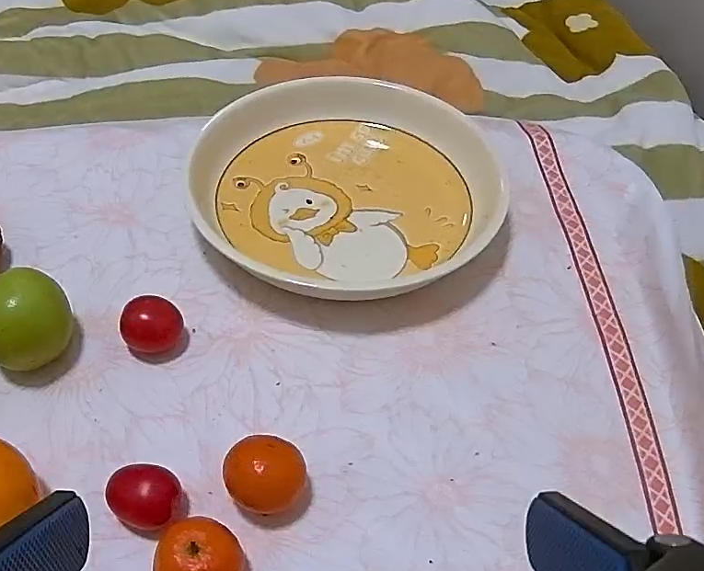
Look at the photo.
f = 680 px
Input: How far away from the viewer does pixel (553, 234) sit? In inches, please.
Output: 17.2
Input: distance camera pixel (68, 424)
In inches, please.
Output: 12.9
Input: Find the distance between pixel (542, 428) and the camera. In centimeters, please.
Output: 34.4
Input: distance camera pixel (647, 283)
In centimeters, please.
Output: 40.4
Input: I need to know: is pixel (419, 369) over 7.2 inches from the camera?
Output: yes
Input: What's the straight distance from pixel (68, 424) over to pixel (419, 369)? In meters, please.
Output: 0.187
